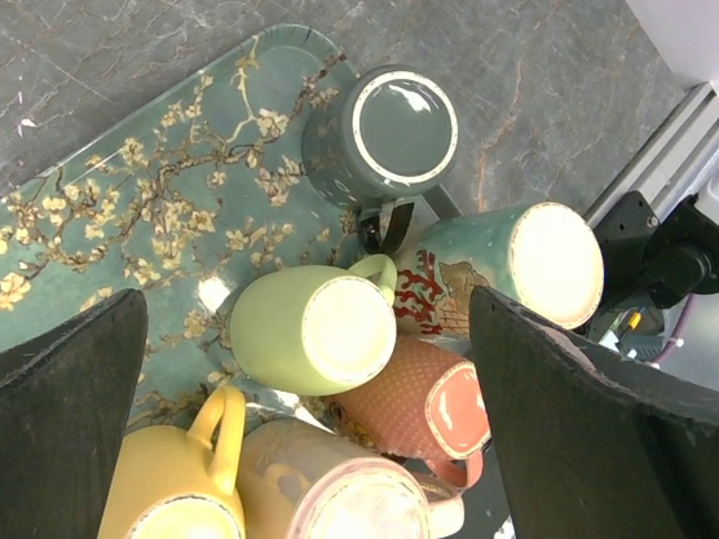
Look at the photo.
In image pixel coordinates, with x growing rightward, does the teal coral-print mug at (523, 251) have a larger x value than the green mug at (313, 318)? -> yes
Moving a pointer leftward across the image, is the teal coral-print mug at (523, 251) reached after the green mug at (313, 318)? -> no
